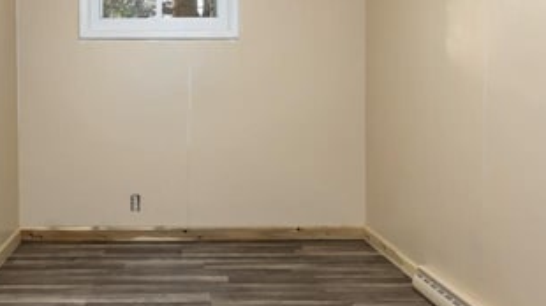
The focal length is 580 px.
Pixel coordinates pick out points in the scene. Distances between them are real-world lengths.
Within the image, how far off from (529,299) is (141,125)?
7.82 feet

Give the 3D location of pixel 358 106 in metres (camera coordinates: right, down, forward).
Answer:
(0.56, -0.32, 4.04)

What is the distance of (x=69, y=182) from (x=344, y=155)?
1.86 metres

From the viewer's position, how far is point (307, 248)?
383 cm

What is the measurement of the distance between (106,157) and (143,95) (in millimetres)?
482

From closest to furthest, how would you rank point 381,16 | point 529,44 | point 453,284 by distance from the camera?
point 529,44 < point 453,284 < point 381,16

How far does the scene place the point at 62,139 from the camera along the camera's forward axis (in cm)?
366

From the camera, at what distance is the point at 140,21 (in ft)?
12.2

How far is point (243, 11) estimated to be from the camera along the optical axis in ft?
12.5

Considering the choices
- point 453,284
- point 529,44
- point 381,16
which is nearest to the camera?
point 529,44

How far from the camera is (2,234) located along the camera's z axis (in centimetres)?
330

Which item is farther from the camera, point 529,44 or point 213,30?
point 213,30

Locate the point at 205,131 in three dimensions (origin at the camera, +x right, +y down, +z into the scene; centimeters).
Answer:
(-46, -15, 385)

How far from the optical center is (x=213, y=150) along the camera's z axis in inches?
153

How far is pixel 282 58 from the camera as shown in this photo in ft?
12.8

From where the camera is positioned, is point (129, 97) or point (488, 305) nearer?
point (488, 305)

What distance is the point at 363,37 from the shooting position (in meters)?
3.98

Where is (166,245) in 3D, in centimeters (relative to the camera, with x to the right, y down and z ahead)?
(-70, 60, 376)

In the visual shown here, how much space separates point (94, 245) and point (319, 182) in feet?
5.14

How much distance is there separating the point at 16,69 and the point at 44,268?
1.30 m

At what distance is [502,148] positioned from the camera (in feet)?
8.06

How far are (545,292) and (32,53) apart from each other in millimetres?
3033
